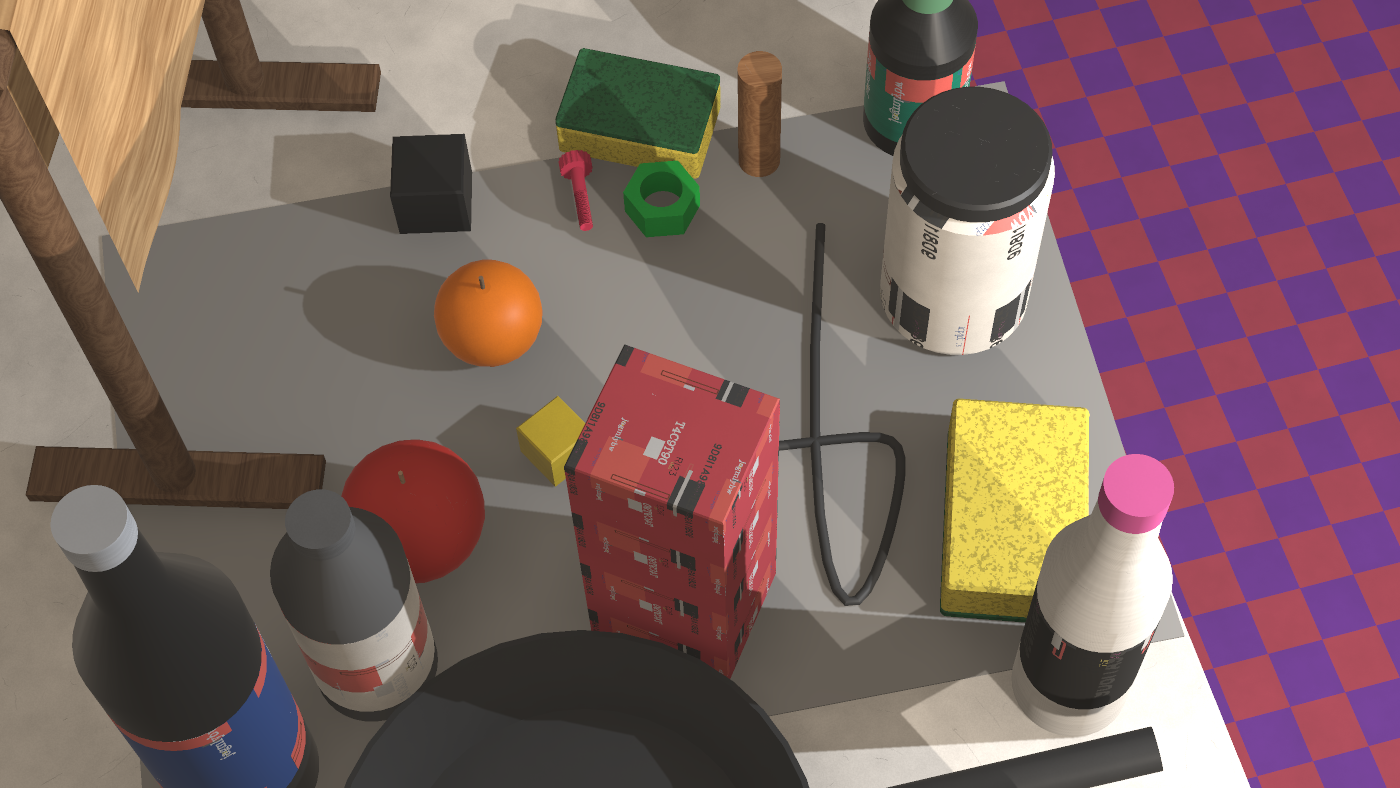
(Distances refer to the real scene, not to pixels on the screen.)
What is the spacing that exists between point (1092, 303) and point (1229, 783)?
0.973m

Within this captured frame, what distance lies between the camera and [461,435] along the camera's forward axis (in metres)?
1.208

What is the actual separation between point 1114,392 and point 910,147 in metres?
0.920

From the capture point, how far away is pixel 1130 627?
994 mm

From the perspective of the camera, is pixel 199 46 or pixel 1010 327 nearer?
pixel 1010 327

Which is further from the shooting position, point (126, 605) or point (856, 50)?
point (856, 50)

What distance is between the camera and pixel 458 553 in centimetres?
112.9

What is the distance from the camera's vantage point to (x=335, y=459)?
1203mm

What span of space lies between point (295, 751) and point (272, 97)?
43.3 cm

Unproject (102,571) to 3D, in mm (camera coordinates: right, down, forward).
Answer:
(-237, 70, 863)

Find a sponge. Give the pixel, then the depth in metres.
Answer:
[1007,501], 1.139 metres

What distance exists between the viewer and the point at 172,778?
3.334 feet

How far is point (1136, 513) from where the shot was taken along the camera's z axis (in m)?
0.922

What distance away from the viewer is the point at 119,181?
1.024 meters

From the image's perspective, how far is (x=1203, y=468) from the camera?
194.6 cm

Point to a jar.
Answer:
(965, 219)

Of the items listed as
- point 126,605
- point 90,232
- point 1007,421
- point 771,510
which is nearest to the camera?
point 126,605

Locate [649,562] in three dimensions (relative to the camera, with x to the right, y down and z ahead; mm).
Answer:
(-24, 80, 1033)

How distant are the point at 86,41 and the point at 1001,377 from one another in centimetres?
52.9
